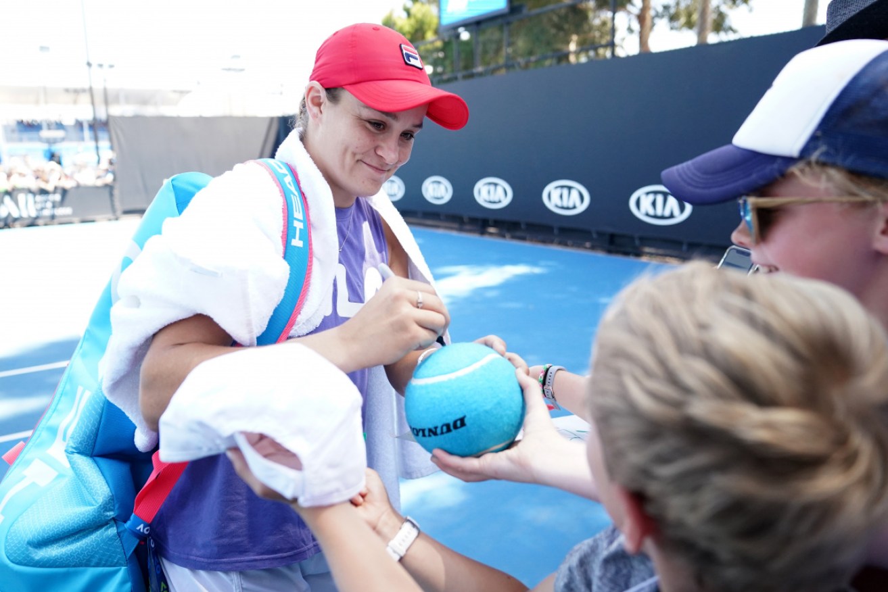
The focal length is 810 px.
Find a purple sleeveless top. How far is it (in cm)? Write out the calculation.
Location: (215, 486)
Endpoints: (204, 568), (377, 214)
Size in the image = √((377 - 204)² + (568 - 214)²) = 394 px
Actual size ≈ 57.8 cm
Depth = focal length × actual size / size in the image = 810 × 57.8 / 394 = 118.8 cm
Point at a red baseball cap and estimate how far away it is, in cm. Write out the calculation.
Location: (383, 73)
Endpoints: (323, 42), (467, 115)
Size in the image = √((467 - 323)² + (115 - 42)²) = 161 px
Actual size ≈ 25.9 cm
Depth = focal length × actual size / size in the image = 810 × 25.9 / 161 = 130.3 cm
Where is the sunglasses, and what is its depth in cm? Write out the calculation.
Location: (769, 207)
Endpoints: (740, 217), (879, 199)
Size in the image = √((879 - 740)² + (217 - 199)²) = 140 px
Actual size ≈ 16.8 cm
Depth = focal length × actual size / size in the image = 810 × 16.8 / 140 = 97.2 cm
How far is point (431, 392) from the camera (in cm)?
114.2
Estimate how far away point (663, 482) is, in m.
0.71
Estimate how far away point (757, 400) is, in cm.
68.0
